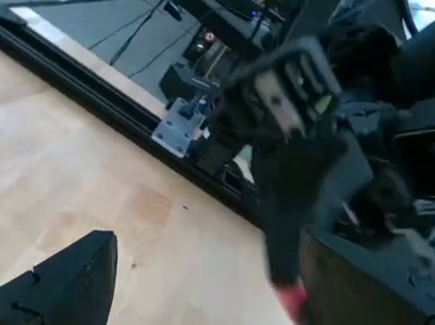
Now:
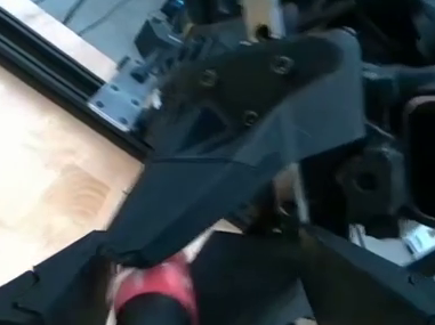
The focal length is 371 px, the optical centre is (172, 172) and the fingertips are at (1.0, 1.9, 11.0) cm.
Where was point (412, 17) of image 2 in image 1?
[390, 59]
